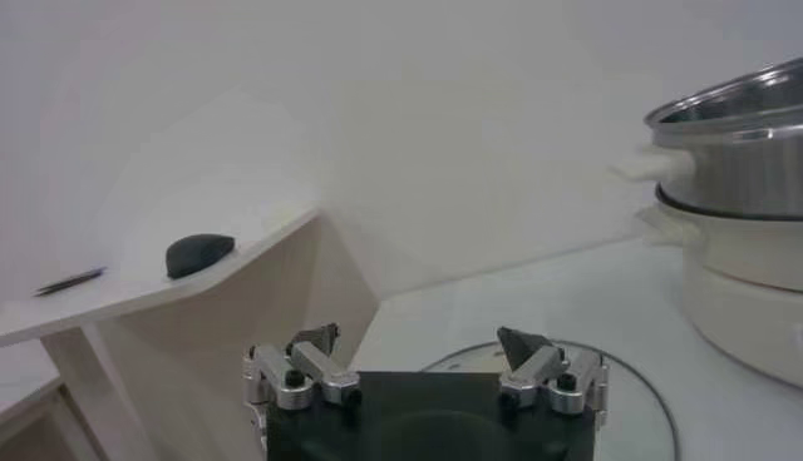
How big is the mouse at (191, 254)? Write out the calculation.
Real span ≈ 8.9 cm
Opposite edges: (166, 264), (234, 238)
Span in pixels = √((234 - 166)² + (264 - 238)²) = 73 px
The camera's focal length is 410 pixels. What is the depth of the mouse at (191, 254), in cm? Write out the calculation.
Distance = focal length × real span / span in pixels = 410 × 8.9 / 73 = 50.0 cm
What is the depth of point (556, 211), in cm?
68.9
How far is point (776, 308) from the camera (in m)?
0.299
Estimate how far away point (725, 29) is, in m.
0.571
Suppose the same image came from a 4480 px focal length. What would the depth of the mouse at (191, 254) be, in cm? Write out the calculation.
Distance = focal length × real span / span in pixels = 4480 × 8.9 / 73 = 546.2 cm
